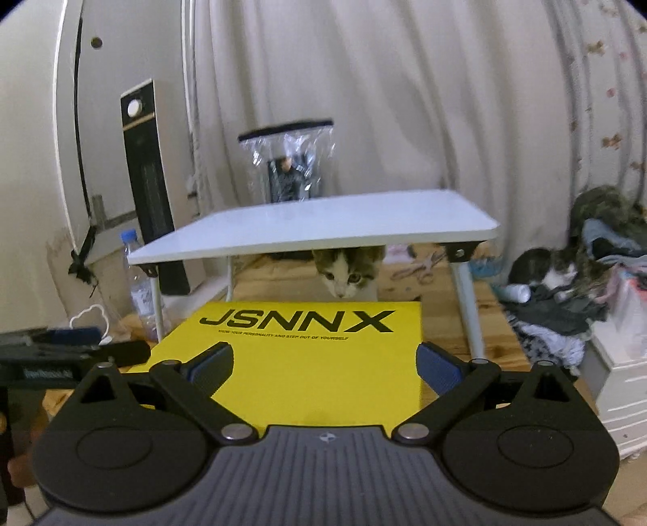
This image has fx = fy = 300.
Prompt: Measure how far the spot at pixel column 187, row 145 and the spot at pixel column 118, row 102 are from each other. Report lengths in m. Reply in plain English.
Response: Measured in 3D, the distance from the spot at pixel column 187, row 145 to the spot at pixel column 118, row 102 is 0.326 m.

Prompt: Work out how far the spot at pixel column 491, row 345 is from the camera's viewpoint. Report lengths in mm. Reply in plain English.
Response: Looking through the camera, the spot at pixel column 491, row 345 is about 397 mm away.

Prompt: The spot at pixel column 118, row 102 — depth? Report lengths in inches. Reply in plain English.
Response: In this image, the depth of the spot at pixel column 118, row 102 is roughly 23.8 in.

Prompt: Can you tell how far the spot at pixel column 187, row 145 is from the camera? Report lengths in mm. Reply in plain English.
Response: The estimated depth of the spot at pixel column 187, row 145 from the camera is 908 mm.

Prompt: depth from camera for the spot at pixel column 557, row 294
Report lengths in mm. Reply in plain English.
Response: The spot at pixel column 557, row 294 is at a depth of 579 mm.

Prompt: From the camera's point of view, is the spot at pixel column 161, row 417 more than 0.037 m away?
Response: yes

